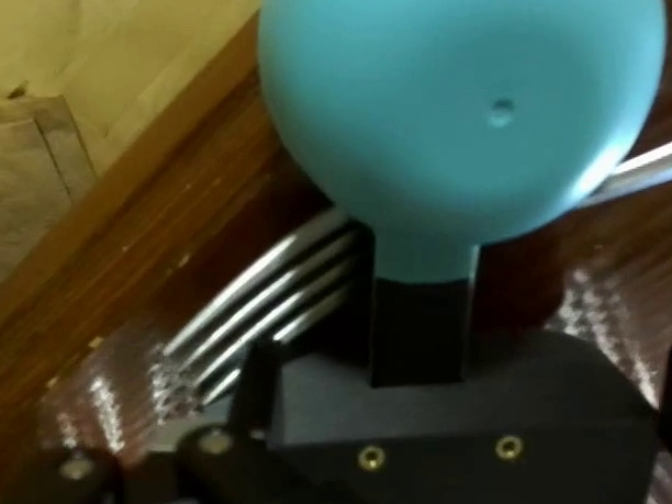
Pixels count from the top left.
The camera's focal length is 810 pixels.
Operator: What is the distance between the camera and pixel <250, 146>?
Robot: Roughly 17.3 centimeters.
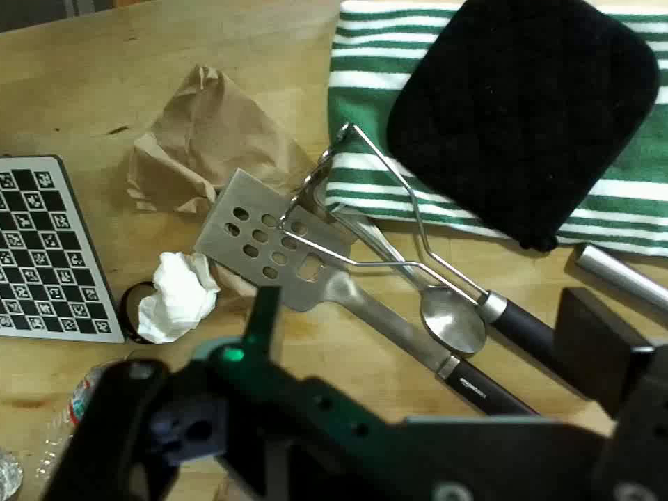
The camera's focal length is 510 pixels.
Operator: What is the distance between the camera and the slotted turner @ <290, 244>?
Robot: Roughly 46.5 centimeters.
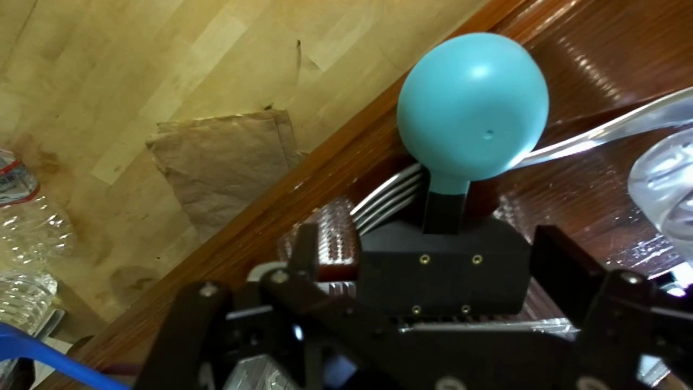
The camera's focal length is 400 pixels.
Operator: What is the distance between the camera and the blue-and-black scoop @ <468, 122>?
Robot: Roughly 17.5 centimeters.
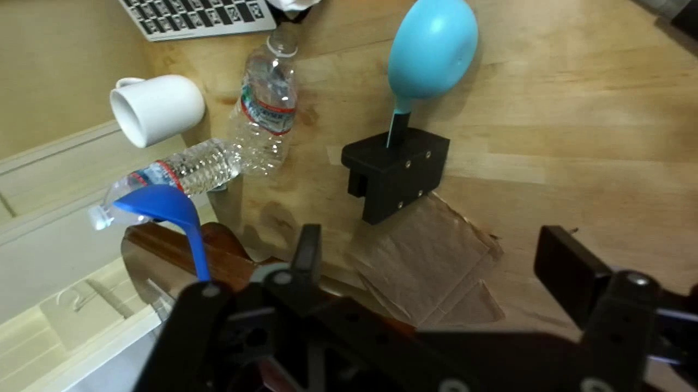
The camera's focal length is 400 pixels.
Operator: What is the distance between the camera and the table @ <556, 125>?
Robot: Roughly 27.8 centimeters.
